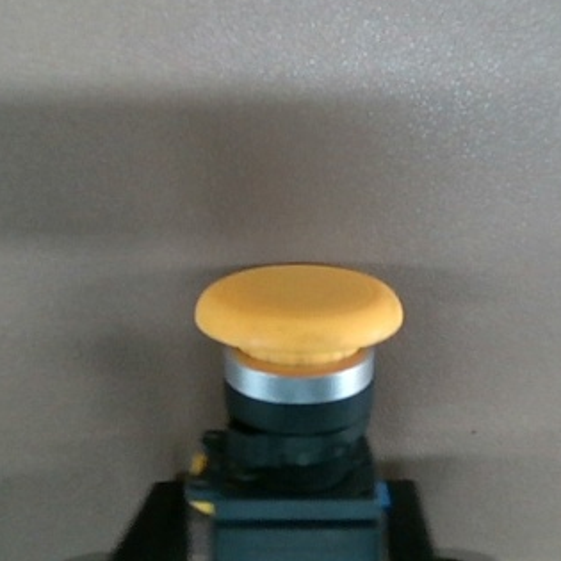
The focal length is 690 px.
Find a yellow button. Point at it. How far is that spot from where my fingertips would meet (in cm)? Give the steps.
Where the fingertips would meet: pixel (282, 515), depth ≈ 16.4 cm
Yellow button: pixel (285, 314), depth ≈ 12.8 cm
Ahead = object depth - fingertip depth = 12.8 - 16.4 = -3.6 cm
Right of the fingertips ≈ 0.3 cm
Down from the fingertips ≈ -5.0 cm
Total distance = √(ahead² + right² + down²) = √((-3.6)² + 0.3² + (-5.0)²) = 6.2 cm
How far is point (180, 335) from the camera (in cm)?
15.2
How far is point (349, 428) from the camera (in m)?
0.135
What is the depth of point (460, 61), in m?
0.142
